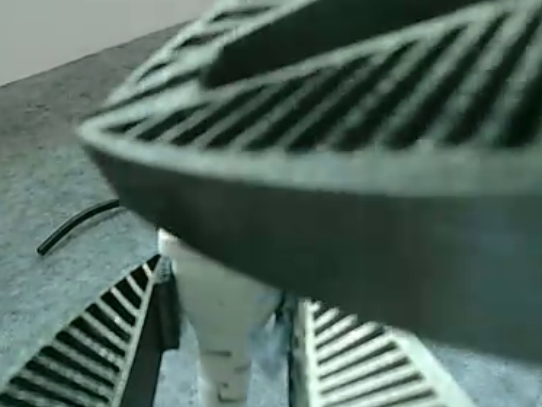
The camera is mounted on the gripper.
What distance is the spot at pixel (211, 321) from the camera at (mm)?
122 mm.

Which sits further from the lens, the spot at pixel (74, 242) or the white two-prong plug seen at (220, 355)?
The spot at pixel (74, 242).

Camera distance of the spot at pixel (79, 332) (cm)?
10 cm.

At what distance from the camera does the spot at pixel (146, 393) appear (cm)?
11 cm.

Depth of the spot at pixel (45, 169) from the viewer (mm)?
388 mm.

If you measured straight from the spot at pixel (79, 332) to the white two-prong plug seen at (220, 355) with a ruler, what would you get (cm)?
3 cm.

